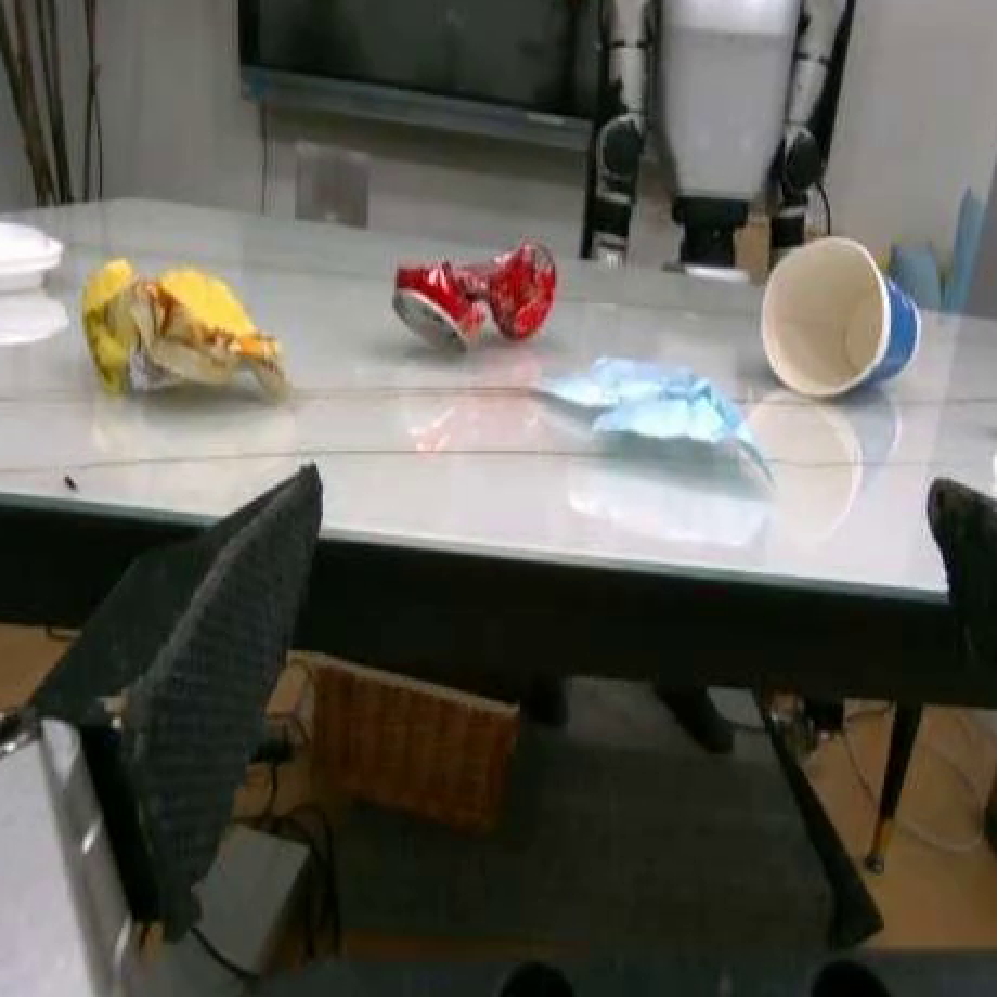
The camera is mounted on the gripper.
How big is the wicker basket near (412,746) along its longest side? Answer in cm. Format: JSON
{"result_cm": 28.8}
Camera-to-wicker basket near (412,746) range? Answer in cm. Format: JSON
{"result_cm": 103.7}
